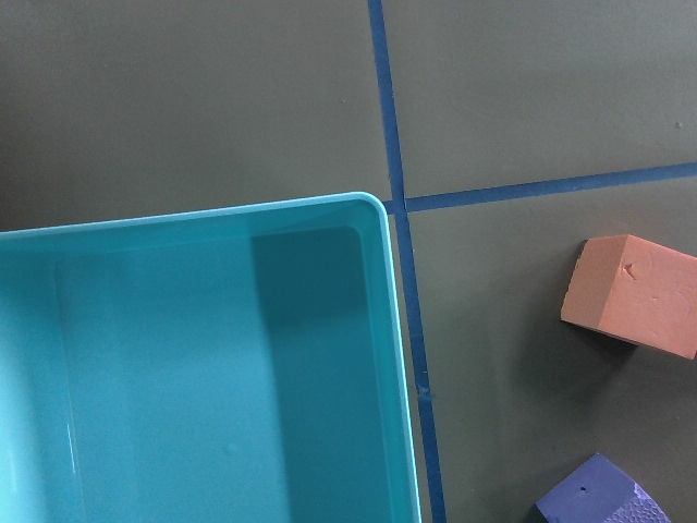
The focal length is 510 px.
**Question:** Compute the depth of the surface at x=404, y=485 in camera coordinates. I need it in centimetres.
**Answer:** 28.8

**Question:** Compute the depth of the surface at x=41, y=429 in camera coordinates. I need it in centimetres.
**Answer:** 35.3

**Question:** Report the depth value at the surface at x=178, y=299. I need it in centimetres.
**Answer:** 36.2

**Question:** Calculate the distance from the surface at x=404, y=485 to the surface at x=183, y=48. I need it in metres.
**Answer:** 0.325

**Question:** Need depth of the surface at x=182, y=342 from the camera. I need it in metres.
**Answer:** 0.362

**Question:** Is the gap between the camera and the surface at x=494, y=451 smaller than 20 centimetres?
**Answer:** No.

